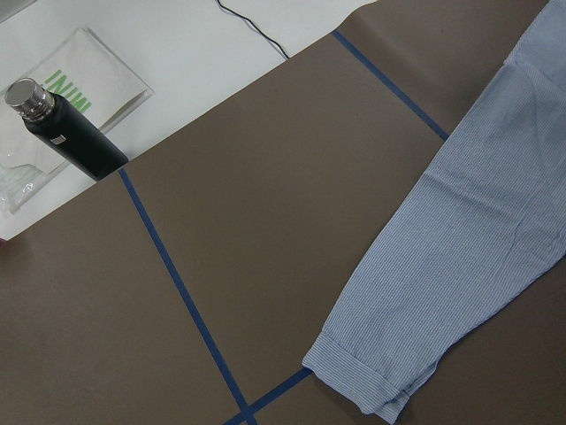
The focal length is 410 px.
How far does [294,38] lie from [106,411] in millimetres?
699

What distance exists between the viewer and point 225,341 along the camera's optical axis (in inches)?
19.76

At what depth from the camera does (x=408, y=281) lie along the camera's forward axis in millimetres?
485

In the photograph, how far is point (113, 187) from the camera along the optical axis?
0.621 m

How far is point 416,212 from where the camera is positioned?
518mm

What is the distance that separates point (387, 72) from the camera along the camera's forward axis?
60.8 cm

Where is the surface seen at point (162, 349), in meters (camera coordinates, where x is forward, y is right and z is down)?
(0.513, -0.151, 0.167)

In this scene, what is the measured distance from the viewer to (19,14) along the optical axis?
0.976 metres

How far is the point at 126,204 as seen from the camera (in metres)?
0.605

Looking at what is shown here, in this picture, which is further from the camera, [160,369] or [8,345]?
[8,345]

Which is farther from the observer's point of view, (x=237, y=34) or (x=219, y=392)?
(x=237, y=34)

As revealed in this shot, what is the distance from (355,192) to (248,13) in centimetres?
52.5

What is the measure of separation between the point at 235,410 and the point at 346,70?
49.1 cm

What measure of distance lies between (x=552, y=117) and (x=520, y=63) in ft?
0.300

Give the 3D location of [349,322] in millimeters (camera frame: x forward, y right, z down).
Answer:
(478, 77, 125)

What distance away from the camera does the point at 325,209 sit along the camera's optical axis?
54.3 cm

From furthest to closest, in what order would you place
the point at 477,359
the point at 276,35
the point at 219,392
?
1. the point at 276,35
2. the point at 219,392
3. the point at 477,359

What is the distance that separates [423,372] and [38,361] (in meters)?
0.481

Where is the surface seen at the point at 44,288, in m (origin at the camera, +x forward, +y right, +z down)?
(0.577, -0.335, 0.103)

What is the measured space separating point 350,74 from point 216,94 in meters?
0.285

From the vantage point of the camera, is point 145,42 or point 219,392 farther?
point 145,42

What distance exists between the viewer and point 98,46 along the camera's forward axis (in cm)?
88.2

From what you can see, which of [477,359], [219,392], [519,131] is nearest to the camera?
[477,359]
